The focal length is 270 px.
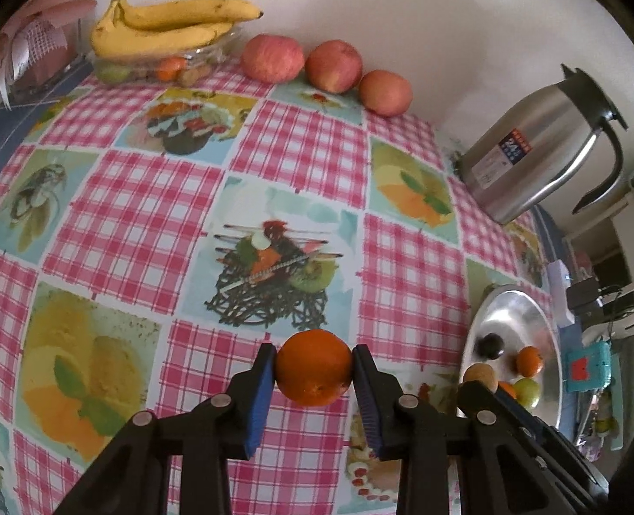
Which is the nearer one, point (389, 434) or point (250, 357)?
point (389, 434)

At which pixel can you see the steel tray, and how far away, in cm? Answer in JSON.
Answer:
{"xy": [475, 322], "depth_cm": 18.4}

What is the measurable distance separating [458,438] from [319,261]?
0.153 metres

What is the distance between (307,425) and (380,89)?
14.43 inches

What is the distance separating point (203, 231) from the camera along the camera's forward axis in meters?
0.176

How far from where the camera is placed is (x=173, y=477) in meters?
0.101

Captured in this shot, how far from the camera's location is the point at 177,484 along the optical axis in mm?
99

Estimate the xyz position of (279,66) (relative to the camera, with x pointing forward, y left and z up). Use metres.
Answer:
(0.256, 0.042, 0.229)

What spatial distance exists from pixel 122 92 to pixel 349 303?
34.4 centimetres

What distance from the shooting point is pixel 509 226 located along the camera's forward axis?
1.112 feet

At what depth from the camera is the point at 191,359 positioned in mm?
140

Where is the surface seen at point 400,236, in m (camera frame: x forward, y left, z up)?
(0.235, -0.076, 0.020)

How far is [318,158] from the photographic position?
240mm

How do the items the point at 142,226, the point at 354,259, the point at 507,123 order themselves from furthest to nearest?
the point at 507,123 > the point at 354,259 > the point at 142,226

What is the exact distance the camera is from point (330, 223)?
0.706ft

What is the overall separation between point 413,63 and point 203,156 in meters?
0.328

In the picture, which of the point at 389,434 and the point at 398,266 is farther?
the point at 398,266

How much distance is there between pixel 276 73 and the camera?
263 mm
